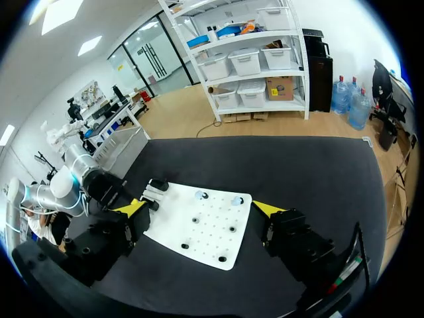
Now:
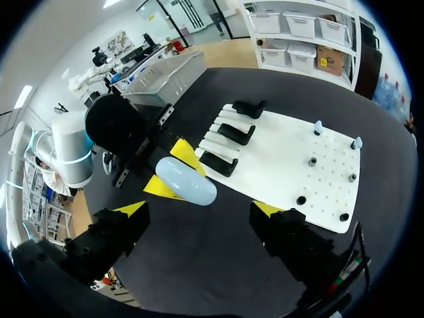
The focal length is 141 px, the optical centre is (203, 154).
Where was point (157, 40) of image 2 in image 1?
[126, 91]
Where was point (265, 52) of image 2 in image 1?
[217, 98]
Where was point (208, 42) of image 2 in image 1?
[172, 90]
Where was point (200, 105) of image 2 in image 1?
[138, 179]
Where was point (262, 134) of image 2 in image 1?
[167, 202]
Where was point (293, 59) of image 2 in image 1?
[243, 99]
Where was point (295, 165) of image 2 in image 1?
[184, 223]
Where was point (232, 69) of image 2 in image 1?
[164, 141]
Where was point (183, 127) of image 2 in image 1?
[127, 196]
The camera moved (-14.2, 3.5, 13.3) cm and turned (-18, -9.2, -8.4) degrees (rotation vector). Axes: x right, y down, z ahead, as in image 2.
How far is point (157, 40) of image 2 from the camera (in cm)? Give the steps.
Match in image 1: (126, 91)
Lens distortion: too large to triangulate
Depth by eye ≈ 317.3 cm
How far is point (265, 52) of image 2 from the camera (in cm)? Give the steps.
Match in image 1: (217, 98)
Lens distortion: too large to triangulate
Depth by eye ≈ 109.1 cm
